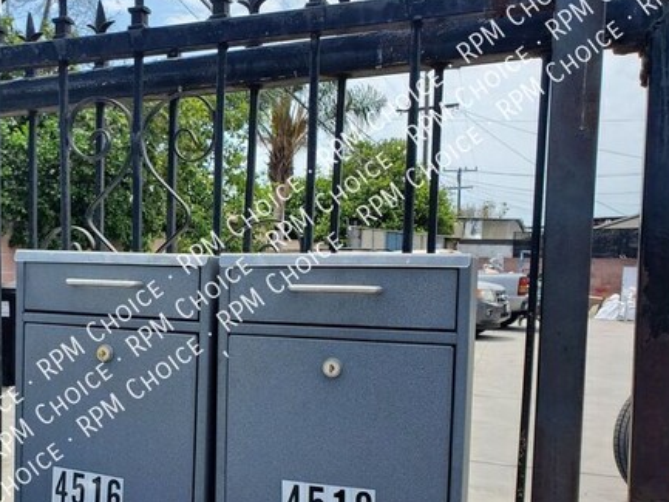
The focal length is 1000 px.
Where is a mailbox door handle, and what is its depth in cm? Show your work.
Location: (334, 289)
Edge pixels: (288, 288), (383, 289)
Apparent size = √((383 - 288)² + (289 - 288)²) = 95 px
Actual size ≈ 10.8 cm
Depth = focal length × actual size / apparent size = 1000 × 10.8 / 95 = 113.7 cm
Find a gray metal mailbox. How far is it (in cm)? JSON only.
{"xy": [345, 430], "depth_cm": 112.9}
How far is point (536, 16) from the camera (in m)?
1.156
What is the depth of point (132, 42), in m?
1.316
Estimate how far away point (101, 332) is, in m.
1.249
